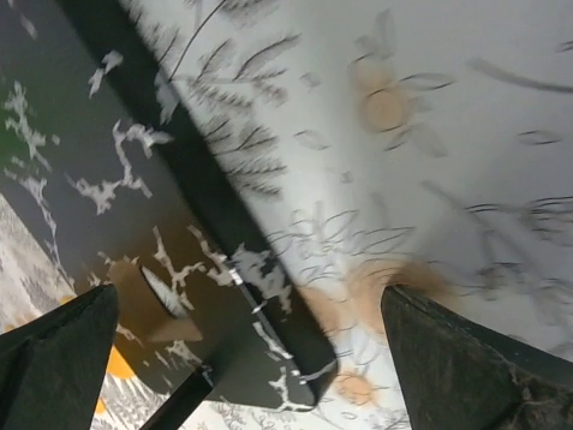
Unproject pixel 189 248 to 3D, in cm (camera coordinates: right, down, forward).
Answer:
(-3.5, 1.2, 16.7)

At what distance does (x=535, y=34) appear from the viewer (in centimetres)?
9.7

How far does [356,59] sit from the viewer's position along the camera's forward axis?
0.12 meters

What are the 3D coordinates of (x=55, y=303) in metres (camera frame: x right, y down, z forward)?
(-0.172, 0.066, 0.336)

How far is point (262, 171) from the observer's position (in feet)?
0.51

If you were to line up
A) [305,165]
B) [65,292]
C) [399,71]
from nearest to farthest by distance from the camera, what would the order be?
1. [399,71]
2. [305,165]
3. [65,292]

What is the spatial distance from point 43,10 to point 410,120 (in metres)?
0.12

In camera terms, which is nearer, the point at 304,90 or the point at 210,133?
the point at 304,90

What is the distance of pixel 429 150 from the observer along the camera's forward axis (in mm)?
121

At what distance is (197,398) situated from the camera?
0.21 m

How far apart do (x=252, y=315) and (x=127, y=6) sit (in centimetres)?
11.1

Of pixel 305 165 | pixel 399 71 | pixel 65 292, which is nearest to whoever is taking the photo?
pixel 399 71

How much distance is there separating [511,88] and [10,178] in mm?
215

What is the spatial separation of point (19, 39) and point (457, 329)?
0.533 ft

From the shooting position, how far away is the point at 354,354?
17.9 cm

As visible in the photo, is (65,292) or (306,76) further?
(65,292)

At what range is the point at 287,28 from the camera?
0.409ft

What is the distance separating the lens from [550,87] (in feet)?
0.33

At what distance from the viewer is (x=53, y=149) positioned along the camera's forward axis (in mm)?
182

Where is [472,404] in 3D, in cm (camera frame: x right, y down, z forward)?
(3.6, 3.6, 9.1)

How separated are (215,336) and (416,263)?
9.0 cm

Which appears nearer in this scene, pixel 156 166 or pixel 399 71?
pixel 399 71

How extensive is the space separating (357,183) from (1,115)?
0.504 ft
